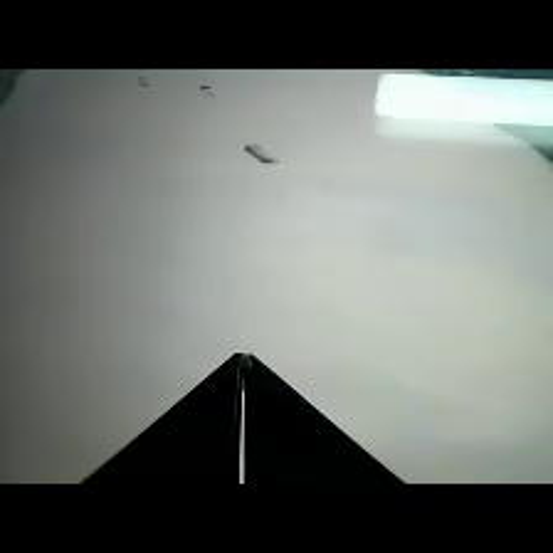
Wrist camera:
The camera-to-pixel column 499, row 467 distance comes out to 338 millimetres.
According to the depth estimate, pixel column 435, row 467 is 348 millimetres from the camera.
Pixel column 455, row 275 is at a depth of 350 millimetres.
